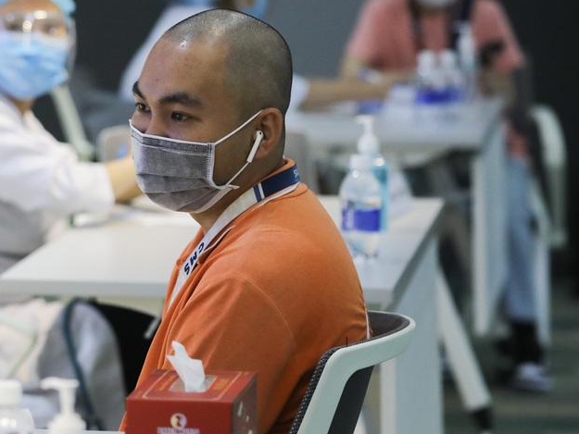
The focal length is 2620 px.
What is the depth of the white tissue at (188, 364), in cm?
309.6
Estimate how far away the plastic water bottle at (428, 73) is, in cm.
1005.5
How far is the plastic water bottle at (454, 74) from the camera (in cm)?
1004.7
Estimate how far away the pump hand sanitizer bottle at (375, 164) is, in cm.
627.7
